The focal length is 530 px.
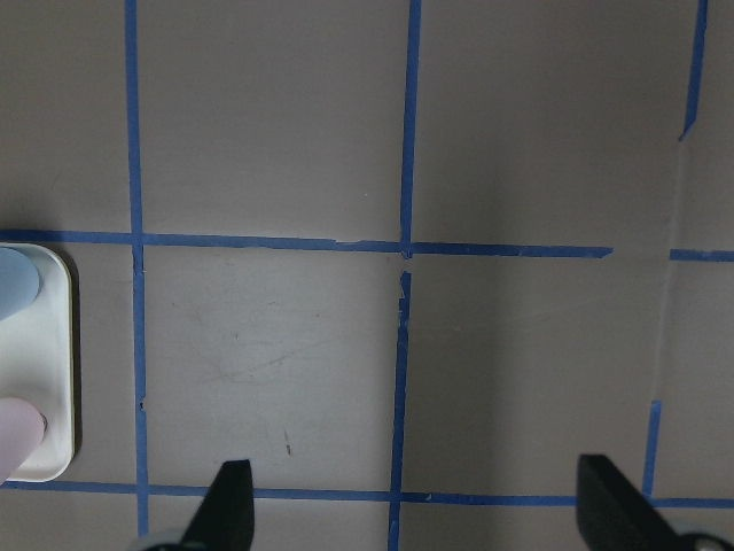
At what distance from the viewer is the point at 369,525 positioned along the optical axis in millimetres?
512

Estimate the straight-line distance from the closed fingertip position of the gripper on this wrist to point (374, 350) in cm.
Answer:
33.0

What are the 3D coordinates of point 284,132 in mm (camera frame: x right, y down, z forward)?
(-74, -126, 463)

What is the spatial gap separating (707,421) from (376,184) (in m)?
0.383

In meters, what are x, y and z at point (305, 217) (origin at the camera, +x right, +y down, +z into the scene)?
(-0.057, -0.053, 0.473)

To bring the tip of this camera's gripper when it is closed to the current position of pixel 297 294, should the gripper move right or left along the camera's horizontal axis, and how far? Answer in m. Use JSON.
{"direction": "left", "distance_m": 0.078}

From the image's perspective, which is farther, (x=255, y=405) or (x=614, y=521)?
(x=255, y=405)

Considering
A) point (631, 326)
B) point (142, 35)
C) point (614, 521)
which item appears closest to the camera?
point (614, 521)

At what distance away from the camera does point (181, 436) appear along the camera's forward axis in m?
0.500

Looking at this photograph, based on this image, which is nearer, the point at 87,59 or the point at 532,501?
the point at 87,59

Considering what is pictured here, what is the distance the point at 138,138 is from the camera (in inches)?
18.22

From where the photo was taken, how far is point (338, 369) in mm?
492

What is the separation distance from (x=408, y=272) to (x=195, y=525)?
37.9 centimetres

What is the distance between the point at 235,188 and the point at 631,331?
381 mm

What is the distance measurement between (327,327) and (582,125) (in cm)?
28.7

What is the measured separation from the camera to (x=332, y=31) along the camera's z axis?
1.481 feet

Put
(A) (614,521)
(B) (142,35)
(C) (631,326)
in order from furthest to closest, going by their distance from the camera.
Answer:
1. (C) (631,326)
2. (B) (142,35)
3. (A) (614,521)

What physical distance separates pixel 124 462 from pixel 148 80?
1.146ft

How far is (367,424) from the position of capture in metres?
0.499

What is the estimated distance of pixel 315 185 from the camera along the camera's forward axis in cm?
46.9

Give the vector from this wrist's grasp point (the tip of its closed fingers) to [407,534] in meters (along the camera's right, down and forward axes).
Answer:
(0.024, 0.191, 0.354)

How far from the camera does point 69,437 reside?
491 millimetres

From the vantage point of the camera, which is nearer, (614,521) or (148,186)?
(614,521)

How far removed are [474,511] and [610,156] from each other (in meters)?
0.352

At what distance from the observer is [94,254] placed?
476 millimetres

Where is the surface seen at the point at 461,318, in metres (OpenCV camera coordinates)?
(0.083, 0.037, 0.486)

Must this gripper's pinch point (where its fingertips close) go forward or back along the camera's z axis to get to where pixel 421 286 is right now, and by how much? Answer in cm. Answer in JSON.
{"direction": "forward", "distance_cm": 32.1}
